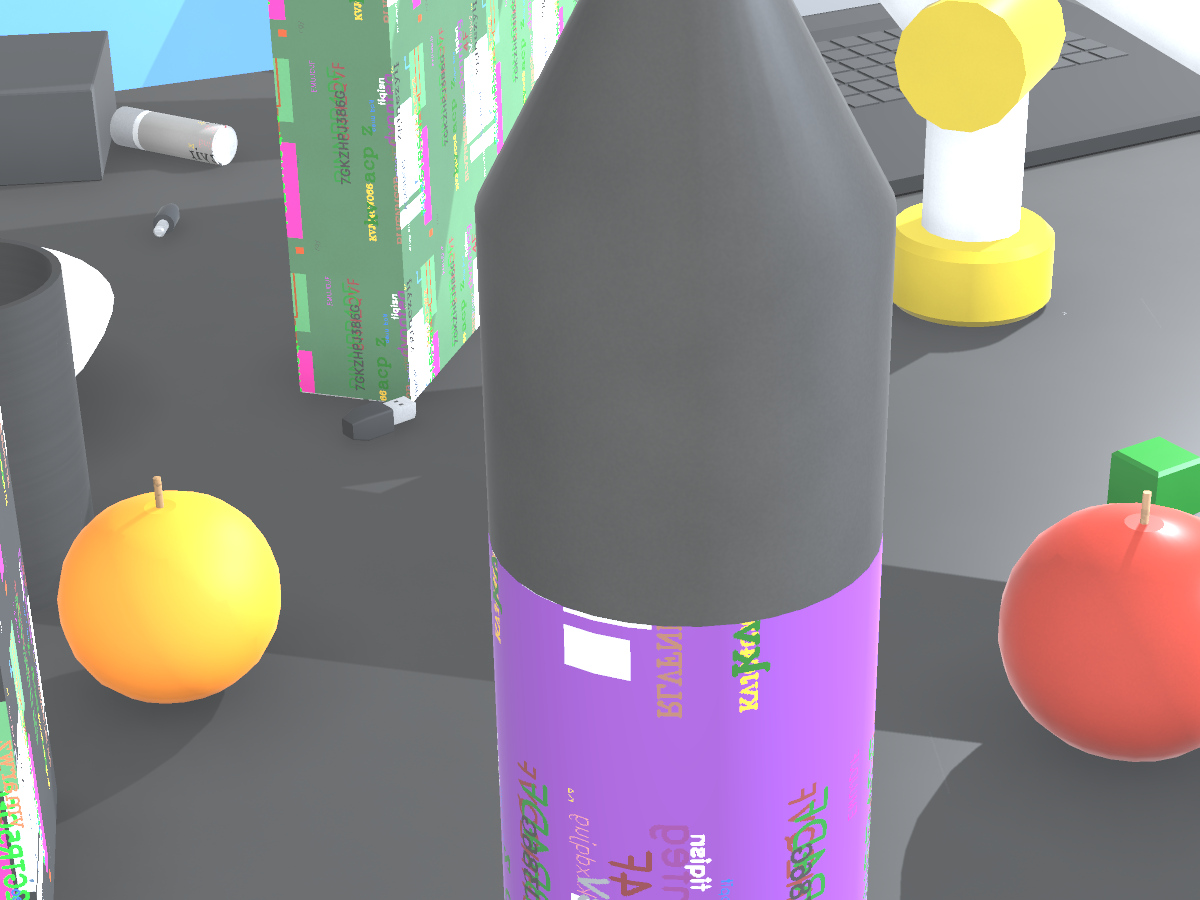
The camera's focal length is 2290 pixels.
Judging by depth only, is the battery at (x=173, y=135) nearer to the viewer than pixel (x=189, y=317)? No.
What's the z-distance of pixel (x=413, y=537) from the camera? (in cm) 83.3 centimetres.
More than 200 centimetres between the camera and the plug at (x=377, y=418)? No.
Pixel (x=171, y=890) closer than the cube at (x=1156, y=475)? Yes.
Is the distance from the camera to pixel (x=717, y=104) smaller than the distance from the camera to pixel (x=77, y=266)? Yes.
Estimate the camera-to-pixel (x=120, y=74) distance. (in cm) 136.6 centimetres.
